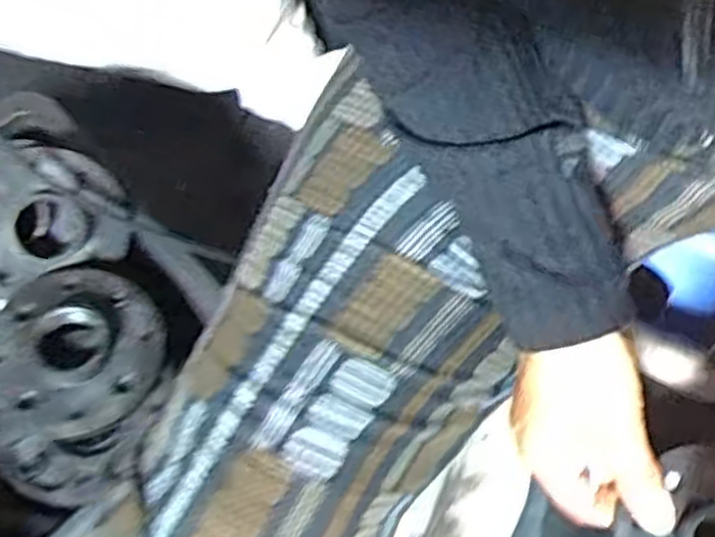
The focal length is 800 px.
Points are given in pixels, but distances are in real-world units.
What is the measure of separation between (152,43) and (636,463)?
563mm

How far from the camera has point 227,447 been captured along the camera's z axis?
37.4 centimetres

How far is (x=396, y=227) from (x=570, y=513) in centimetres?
17.1

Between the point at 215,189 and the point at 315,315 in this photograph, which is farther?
the point at 215,189

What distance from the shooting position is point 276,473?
36.8 cm

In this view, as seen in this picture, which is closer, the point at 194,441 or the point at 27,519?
the point at 194,441

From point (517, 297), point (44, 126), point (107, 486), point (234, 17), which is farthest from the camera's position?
point (234, 17)

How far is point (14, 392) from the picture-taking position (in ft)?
1.551

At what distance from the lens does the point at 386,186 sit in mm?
402

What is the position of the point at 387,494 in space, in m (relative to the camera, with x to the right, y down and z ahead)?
(0.016, 0.109, 0.400)

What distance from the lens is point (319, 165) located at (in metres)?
0.421

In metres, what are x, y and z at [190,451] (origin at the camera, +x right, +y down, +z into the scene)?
(-0.075, 0.083, 0.383)

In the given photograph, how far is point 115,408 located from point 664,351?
1.096 ft

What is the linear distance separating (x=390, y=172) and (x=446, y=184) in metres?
0.029

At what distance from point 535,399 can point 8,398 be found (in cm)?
29.4

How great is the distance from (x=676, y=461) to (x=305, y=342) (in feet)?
0.656

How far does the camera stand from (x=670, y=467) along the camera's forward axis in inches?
16.00

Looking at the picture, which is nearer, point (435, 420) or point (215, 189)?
point (435, 420)

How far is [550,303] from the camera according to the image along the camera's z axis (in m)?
0.370

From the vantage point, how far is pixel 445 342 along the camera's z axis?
39.5 centimetres

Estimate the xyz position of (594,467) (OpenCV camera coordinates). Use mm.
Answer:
(122, 101, 409)

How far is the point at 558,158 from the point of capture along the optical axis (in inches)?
14.46

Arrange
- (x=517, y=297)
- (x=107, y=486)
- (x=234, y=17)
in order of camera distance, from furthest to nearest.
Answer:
(x=234, y=17), (x=107, y=486), (x=517, y=297)
